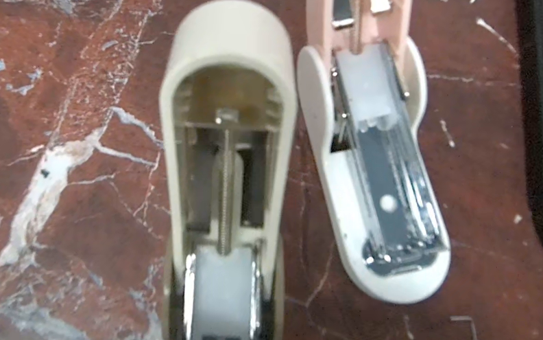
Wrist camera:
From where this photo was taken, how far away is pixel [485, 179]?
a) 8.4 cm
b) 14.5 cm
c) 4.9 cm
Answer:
b) 14.5 cm
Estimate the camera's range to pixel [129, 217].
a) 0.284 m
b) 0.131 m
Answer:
b) 0.131 m
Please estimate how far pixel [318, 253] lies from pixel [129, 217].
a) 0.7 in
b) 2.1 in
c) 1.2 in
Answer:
b) 2.1 in
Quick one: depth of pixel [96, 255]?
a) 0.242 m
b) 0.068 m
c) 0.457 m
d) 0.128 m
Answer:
d) 0.128 m
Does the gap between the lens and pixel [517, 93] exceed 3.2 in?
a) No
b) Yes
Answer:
b) Yes
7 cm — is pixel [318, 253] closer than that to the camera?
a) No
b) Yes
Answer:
a) No
